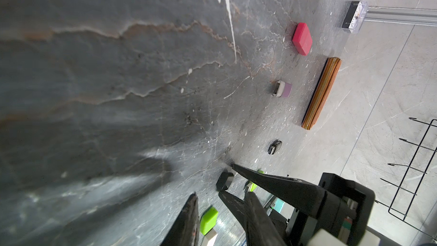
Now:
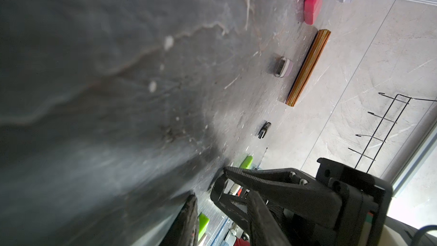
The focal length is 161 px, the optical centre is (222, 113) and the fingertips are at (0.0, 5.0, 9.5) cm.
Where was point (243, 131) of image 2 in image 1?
[247, 139]
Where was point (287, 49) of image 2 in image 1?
[283, 74]
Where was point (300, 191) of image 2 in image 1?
[291, 183]
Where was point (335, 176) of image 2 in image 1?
[328, 186]
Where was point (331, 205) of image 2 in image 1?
[313, 196]
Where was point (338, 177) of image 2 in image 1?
[330, 186]
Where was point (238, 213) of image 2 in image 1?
[235, 205]
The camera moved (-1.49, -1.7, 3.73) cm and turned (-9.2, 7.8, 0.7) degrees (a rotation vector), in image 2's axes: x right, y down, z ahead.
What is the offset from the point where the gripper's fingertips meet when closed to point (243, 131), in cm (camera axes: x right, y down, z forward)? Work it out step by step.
Same point in image 1: (247, 139)
Lens distortion: small
With the camera's turn undone = (247, 139) rotated by (9.2, -7.8, -0.7) degrees = (225, 113)
Parallax in x = 225 − 243 = -18 px
Pixels from centre = 225 − 222 = 3 px
Depth = (focal length × move right − pixels from centre × move ahead) / parallax = (161 × (-1.49) − 3 × 3.73) / (-18) = (-239.89 − 11.19) / (-18) = -251.08 / (-18) = 13.9 cm
Right of the camera = (x − centre x) × depth / focal length = (243 − 222) × 13.9 / 161 = 1.8 cm
Down from the camera = (y − centre y) × depth / focal length = (131 − 113) × 13.9 / 161 = 1.6 cm
From the fingertips = (right, down, depth) − fingertips = (1.8, 1.6, 13.9) − (0.0, 5.0, 9.5) = (1.8, -3.4, 4.4) cm
Between the fingers? no
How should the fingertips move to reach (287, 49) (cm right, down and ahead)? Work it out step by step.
Same point in image 1: (283, 74)
Lens distortion: small
With the camera's turn undone = (283, 74) rotated by (9.2, -7.8, -0.7) degrees = (261, 47)
Parallax in x = 261 − 287 = -26 px
Pixels from centre = 261 − 222 = 39 px
Depth = (focal length × move right − pixels from centre × move ahead) / parallax = (161 × (-1.49) − 39 × 3.73) / (-26) = (-239.89 − 145.47) / (-26) = -385.36 / (-26) = 14.8 cm
Right of the camera ≈ 6.0 cm
Down from the camera ≈ -5.5 cm
From the fingertips = (right, down, depth) − fingertips = (6.0, -5.5, 14.8) − (0.0, 5.0, 9.5) = (6.0, -10.5, 5.3) cm
Between the fingers? no
